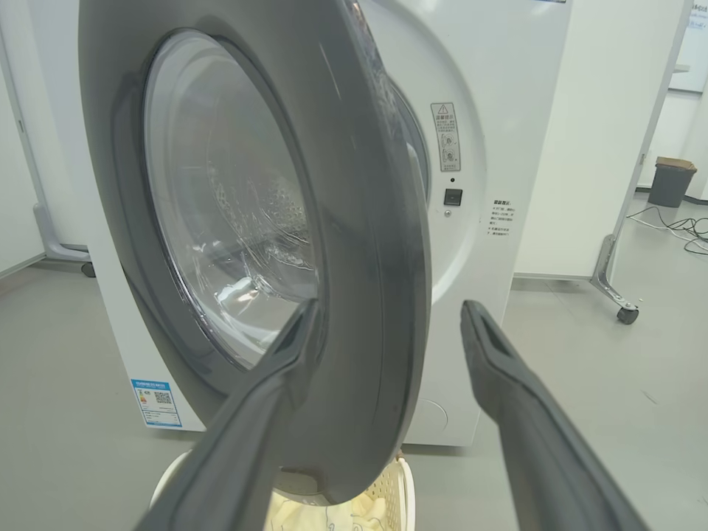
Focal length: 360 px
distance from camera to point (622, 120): 967 millimeters
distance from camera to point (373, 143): 132 millimeters
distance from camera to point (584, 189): 1059 millimeters
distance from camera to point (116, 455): 651 millimeters
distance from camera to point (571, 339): 973 millimeters
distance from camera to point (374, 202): 139 millimeters
